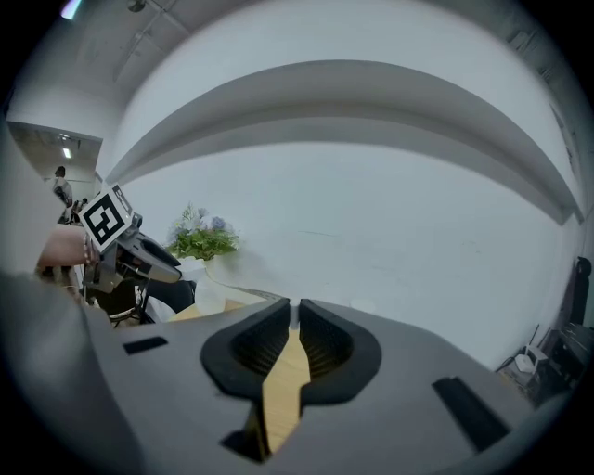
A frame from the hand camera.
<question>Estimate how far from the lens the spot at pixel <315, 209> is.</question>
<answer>approx. 40.5 centimeters</answer>
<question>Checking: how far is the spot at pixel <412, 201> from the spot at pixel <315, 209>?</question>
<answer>approx. 29.1 centimeters</answer>
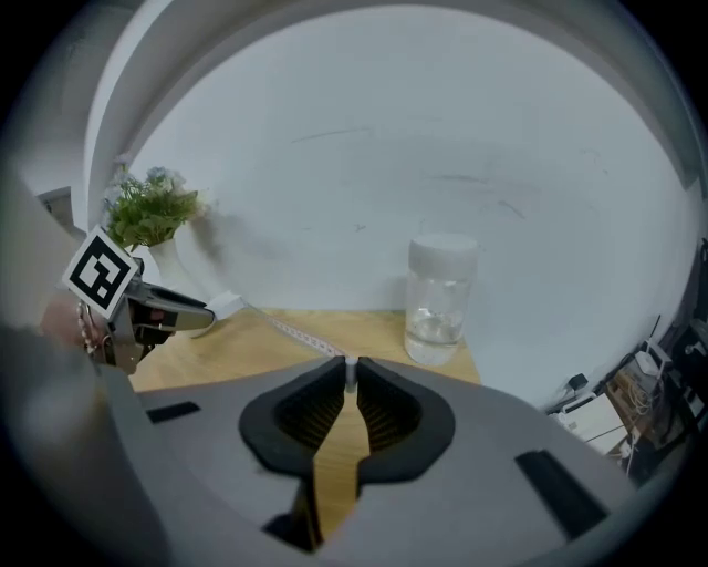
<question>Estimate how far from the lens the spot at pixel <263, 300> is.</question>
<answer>approx. 33.4 centimeters</answer>
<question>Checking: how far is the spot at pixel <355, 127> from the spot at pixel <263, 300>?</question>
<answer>approx. 35.8 centimeters</answer>
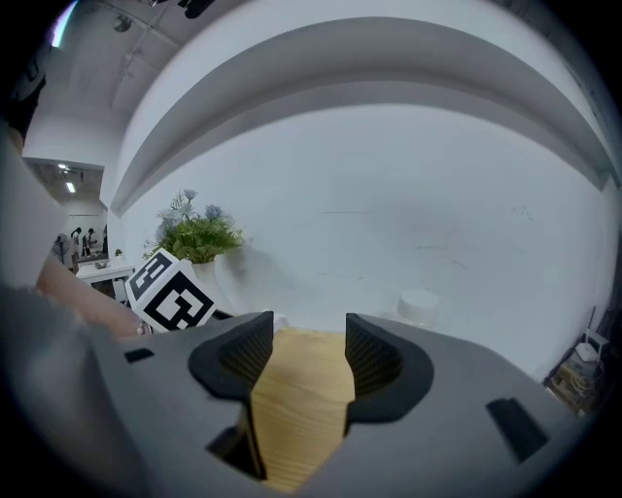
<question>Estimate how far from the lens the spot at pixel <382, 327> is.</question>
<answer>approx. 6.9 centimeters</answer>
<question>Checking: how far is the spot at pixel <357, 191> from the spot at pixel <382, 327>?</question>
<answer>approx. 29.4 centimeters</answer>
